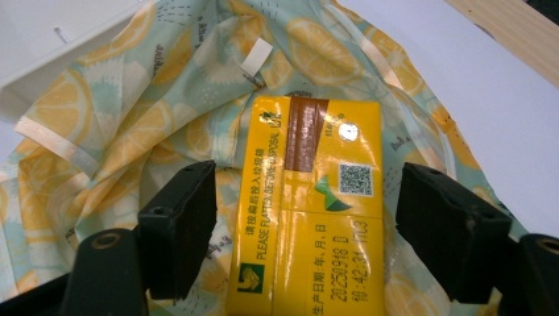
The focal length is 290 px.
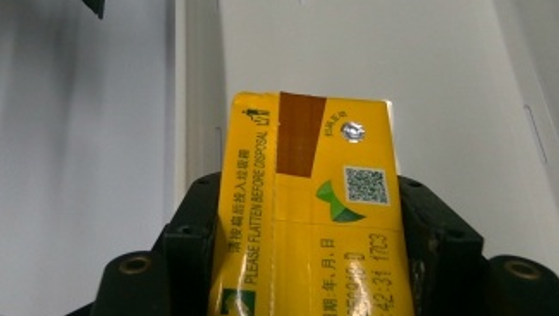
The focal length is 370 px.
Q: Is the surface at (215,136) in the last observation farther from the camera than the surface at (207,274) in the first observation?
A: yep
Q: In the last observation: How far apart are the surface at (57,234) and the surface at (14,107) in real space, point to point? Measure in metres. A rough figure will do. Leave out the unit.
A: 0.08
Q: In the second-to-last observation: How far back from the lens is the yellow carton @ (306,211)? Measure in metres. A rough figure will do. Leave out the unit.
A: 0.08
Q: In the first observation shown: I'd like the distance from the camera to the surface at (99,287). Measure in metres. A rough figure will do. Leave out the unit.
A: 0.05
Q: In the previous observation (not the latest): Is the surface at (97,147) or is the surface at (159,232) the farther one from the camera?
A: surface at (97,147)
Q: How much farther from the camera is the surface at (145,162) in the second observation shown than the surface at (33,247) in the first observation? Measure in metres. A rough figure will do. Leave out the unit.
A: 0.09
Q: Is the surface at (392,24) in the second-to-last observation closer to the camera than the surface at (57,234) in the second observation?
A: nope
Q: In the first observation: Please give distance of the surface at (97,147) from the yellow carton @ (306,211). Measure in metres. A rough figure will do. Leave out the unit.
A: 0.11
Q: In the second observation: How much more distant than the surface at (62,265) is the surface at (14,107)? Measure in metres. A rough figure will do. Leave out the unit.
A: 0.03
